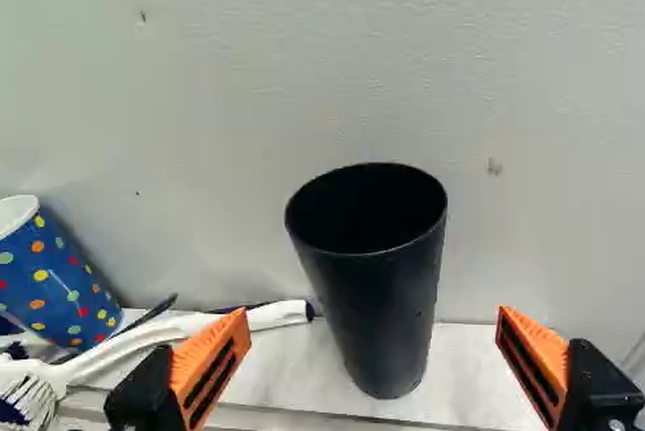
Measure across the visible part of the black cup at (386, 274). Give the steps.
Physical size ≈ 7.5 cm
Edge pixels: (319, 303), (441, 251)
Size in the image = sqrt((441 - 319)^2 + (303 - 251)^2) = 133 px
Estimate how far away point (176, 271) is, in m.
0.317
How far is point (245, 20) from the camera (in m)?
0.170
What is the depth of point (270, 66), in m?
0.183
